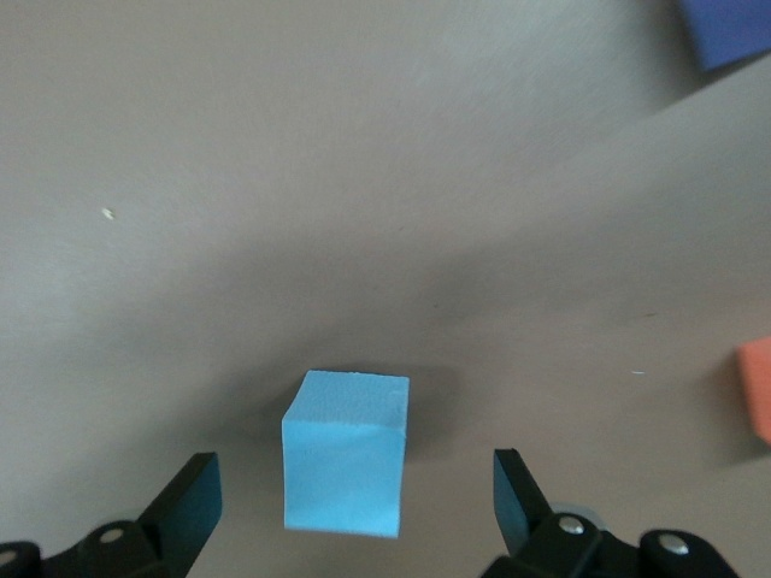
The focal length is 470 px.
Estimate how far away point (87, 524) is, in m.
0.31
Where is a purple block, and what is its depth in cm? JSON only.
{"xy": [728, 27], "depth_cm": 19.6}
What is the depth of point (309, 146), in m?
0.24
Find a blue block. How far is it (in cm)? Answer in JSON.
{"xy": [346, 453], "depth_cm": 20.3}
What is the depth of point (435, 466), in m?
0.28
